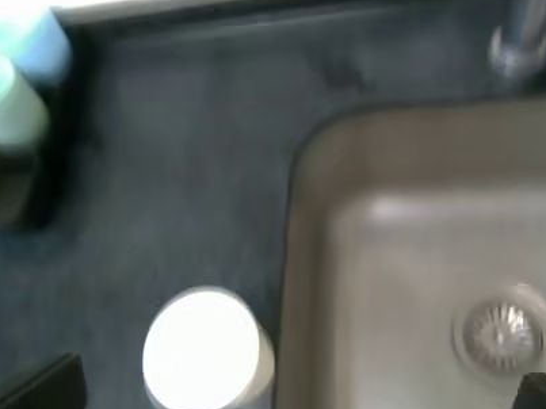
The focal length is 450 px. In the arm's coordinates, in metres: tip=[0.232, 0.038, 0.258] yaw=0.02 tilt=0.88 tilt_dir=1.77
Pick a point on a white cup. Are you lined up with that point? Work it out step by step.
White cup: pixel (203, 355)
Going straight down, the gripper lands at: (376, 400)
Error right in the picture ≈ -0.096 m
Error up in the picture ≈ 0.022 m
Picture right, in the arm's axes = (cos(yaw), sin(yaw)) = (cos(0.02), sin(0.02)) = (1.000, 0.020)
Picture up, in the arm's axes = (-sin(yaw), cos(yaw)) = (-0.020, 1.000)
Move = error right * picture right + error up * picture up = -0.096 * (1.000, 0.020) + 0.022 * (-0.020, 1.000) = (-0.096, 0.020) m
Goal = tip + move = (0.232, 0.038) + (-0.096, 0.020) = (0.136, 0.058) m
Distance to move = sqrt((-0.096)^2 + 0.020^2) = 0.098 m
Lined up (within 0.02 m)? 0.098 >= 0.02, so no
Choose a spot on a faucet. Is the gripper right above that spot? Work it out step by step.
Faucet: pixel (531, 23)
Going straight down, the gripper lands at: (376, 400)
Error right in the picture ≈ 0.155 m
Error up in the picture ≈ 0.316 m
Picture right, in the arm's axes = (cos(yaw), sin(yaw)) = (cos(0.02), sin(0.02)) = (1.000, 0.020)
Picture up, in the arm's axes = (-sin(yaw), cos(yaw)) = (-0.020, 1.000)
Move = error right * picture right + error up * picture up = 0.155 * (1.000, 0.020) + 0.316 * (-0.020, 1.000) = (0.149, 0.319) m
Goal = tip + move = (0.232, 0.038) + (0.149, 0.319) = (0.381, 0.357) m
Distance to move = sqrt(0.149^2 + 0.319^2) = 0.352 m
Lined up (within 0.02 m)? 0.352 >= 0.02, so no
